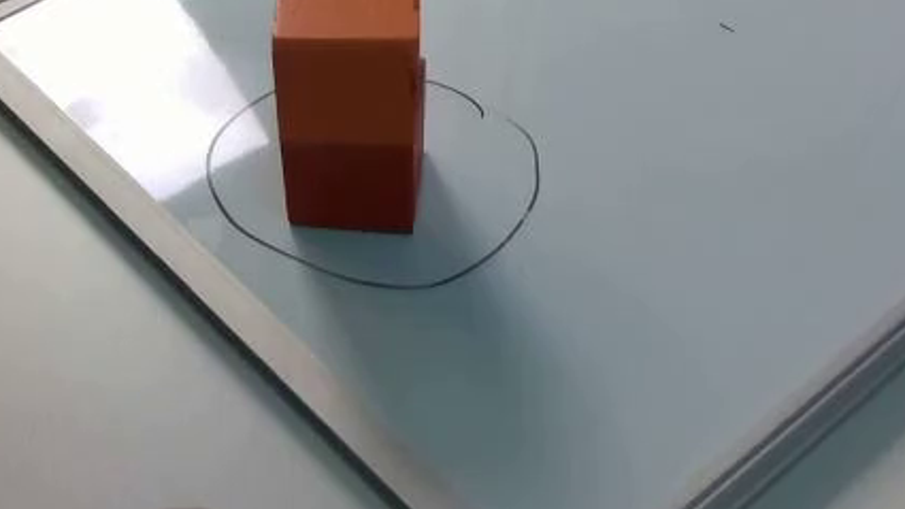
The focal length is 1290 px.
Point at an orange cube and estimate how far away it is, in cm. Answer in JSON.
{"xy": [348, 52], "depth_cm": 43.5}
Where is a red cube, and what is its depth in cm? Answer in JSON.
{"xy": [348, 182], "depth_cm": 48.7}
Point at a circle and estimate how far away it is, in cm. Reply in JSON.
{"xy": [518, 182], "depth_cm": 52.4}
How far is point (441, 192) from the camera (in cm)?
52.2
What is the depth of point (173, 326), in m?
0.489
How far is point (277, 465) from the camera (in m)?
0.447
